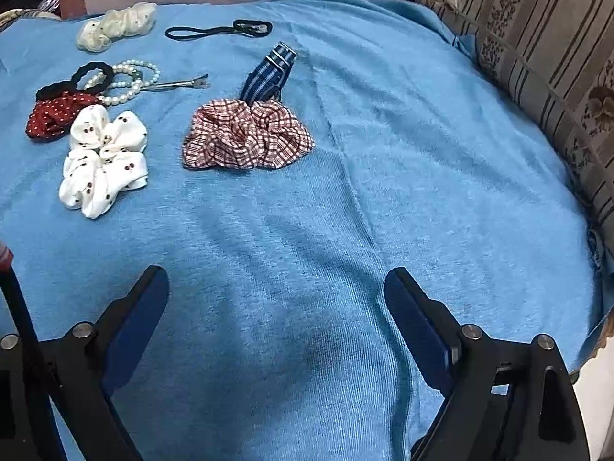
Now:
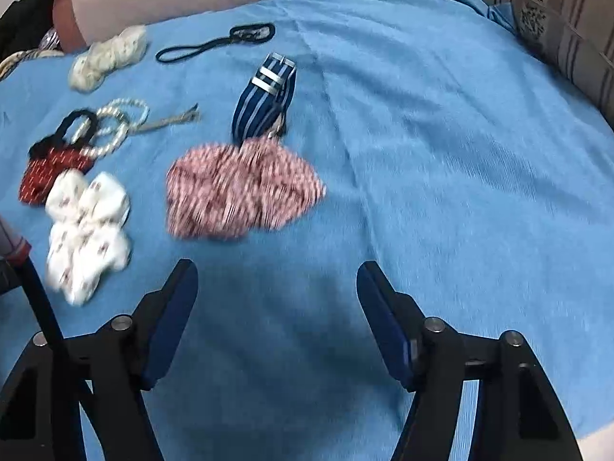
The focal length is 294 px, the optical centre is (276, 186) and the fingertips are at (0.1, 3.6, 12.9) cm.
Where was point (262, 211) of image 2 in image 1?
[268, 151]
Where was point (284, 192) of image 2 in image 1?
[285, 140]
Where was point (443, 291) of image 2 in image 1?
[401, 228]
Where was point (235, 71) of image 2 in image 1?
[237, 54]
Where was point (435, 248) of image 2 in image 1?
[394, 197]
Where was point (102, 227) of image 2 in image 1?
[125, 153]
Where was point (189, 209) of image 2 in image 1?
[209, 143]
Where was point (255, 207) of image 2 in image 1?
[263, 148]
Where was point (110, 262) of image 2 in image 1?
[133, 179]
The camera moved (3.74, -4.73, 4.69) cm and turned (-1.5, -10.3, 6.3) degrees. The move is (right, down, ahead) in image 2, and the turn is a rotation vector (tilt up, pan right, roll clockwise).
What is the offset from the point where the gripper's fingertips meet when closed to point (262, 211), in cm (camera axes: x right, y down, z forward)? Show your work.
In image 1: (268, 151)
Lens distortion: small
With the camera's turn undone = (268, 151) rotated by (1.5, 10.3, -6.3) degrees = (317, 141)
Disparity in y = 141 − 211 = -70 px
Pixels from centre = 141 − 186 = -45 px
Depth = (focal length × move down − pixels from centre × move ahead) / disparity = (294 × (-4.73) − (-45) × 4.69) / (-70) = (-1390.62 − (-211.05)) / (-70) = -1179.57 / (-70) = 16.9 cm
Right of the camera = (x − centre x) × depth / focal length = (262 − 276) × 16.9 / 294 = -0.8 cm
Down from the camera = (y − centre y) × depth / focal length = (211 − 186) × 16.9 / 294 = 1.4 cm
From the fingertips = (right, down, depth) − fingertips = (-0.8, 1.4, 16.9) − (0.1, 3.6, 12.9) = (-0.9, -2.2, 4.0) cm
Would the fingertips close on that exact spot? no
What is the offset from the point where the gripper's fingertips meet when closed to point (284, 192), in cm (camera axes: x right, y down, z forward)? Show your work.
In image 1: (285, 140)
Lens distortion: small
With the camera's turn undone = (285, 140) rotated by (1.5, 10.3, -6.3) degrees = (333, 127)
Disparity in y = 127 − 192 = -65 px
Pixels from centre = 127 − 186 = -59 px
Depth = (focal length × move down − pixels from centre × move ahead) / disparity = (294 × (-4.73) − (-59) × 4.69) / (-65) = (-1390.62 − (-276.71)) / (-65) = -1113.91 / (-65) = 17.1 cm
Right of the camera = (x − centre x) × depth / focal length = (284 − 276) × 17.1 / 294 = 0.5 cm
Down from the camera = (y − centre y) × depth / focal length = (192 − 186) × 17.1 / 294 = 0.3 cm
From the fingertips = (right, down, depth) − fingertips = (0.5, 0.3, 17.1) − (0.1, 3.6, 12.9) = (0.4, -3.3, 4.2) cm
Would the fingertips close on that exact spot? no
